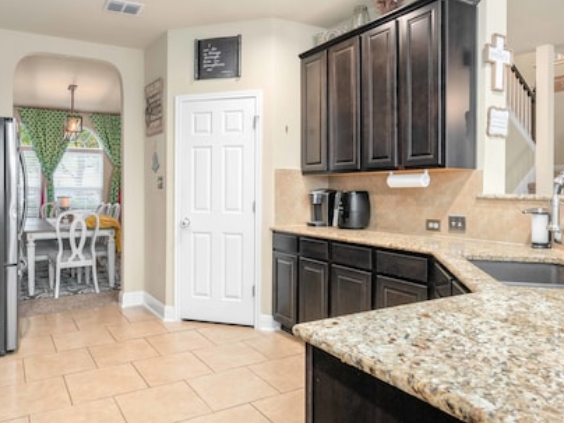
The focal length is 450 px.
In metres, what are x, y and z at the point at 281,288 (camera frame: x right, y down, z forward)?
(-0.02, 0.62, 3.68)

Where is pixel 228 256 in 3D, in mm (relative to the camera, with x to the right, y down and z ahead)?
(-479, 386, 3876)

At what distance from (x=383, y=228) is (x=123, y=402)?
2255 mm

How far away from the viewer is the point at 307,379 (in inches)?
43.8

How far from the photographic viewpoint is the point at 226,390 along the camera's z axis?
105 inches

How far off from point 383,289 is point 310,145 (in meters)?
1.48

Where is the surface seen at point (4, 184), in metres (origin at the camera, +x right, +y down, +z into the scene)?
(-1.96, -0.19, 2.96)

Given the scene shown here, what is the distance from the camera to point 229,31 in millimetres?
3782

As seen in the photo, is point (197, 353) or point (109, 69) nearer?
point (197, 353)

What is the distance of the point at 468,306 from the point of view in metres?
1.31

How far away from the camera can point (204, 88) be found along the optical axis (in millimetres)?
3860

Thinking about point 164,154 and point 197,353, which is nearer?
point 197,353

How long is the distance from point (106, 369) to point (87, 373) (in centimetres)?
13

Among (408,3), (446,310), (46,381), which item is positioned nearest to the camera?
(446,310)

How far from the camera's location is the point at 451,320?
3.79 feet

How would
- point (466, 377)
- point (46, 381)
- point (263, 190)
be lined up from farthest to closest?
point (263, 190)
point (46, 381)
point (466, 377)

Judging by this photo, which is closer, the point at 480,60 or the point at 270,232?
the point at 480,60

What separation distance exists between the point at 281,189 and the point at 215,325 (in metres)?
1.32

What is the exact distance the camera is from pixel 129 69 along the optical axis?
4412 millimetres

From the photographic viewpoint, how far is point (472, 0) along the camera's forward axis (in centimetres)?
283

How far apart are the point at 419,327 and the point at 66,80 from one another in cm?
643

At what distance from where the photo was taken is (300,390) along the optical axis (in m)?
2.70

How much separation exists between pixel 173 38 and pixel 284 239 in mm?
2062
